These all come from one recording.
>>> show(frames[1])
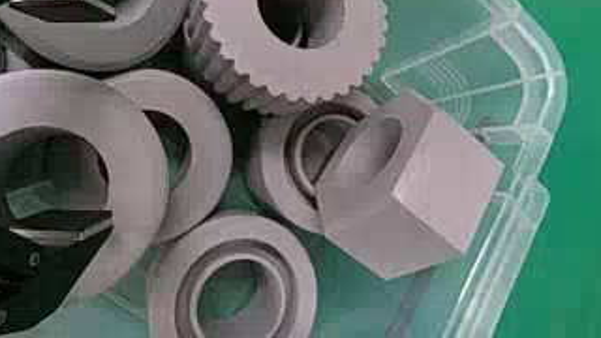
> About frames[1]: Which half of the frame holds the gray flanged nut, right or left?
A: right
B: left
A
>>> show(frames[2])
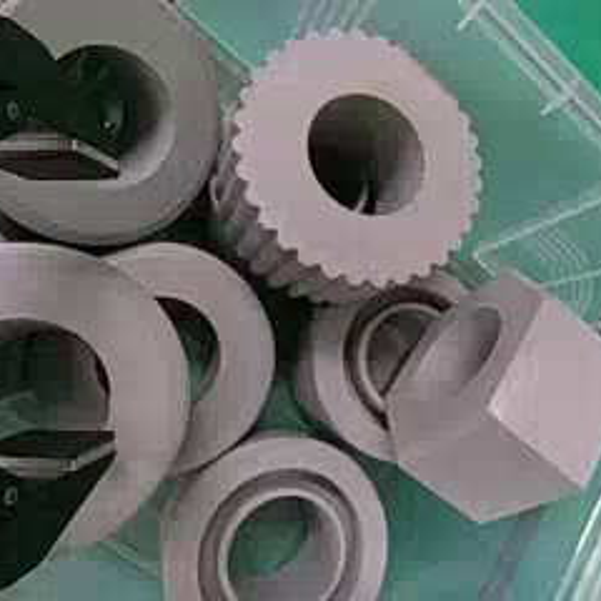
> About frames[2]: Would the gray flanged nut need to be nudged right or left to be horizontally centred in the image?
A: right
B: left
B
